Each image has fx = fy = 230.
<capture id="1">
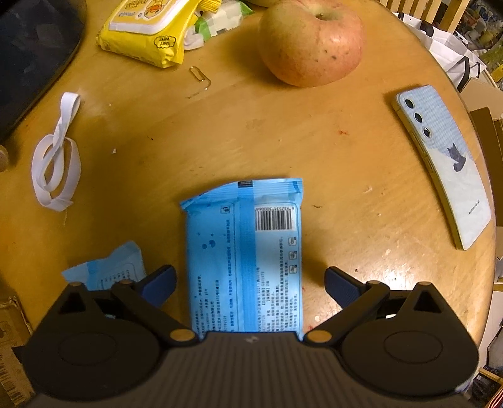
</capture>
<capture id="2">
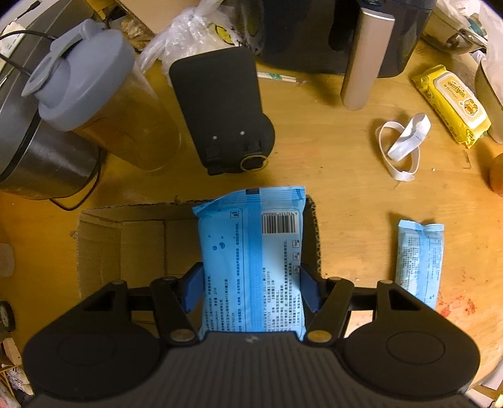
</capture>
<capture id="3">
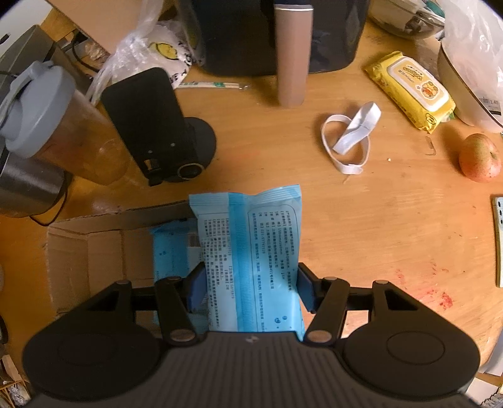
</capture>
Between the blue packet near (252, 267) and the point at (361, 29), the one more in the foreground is the blue packet near (252, 267).
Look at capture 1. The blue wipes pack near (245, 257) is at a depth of 13.8 cm.
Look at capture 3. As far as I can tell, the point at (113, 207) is 27.6 cm from the camera.
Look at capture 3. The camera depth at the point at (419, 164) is 25.8 cm.
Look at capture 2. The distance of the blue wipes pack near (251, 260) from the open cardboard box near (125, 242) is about 20.3 cm.
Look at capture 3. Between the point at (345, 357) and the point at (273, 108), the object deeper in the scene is the point at (273, 108).
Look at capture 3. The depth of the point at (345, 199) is 25.7 cm.
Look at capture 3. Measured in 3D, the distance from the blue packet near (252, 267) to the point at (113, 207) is 23.9 cm.
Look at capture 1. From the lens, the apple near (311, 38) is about 10.4 cm away.
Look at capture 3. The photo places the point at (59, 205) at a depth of 28.4 cm.
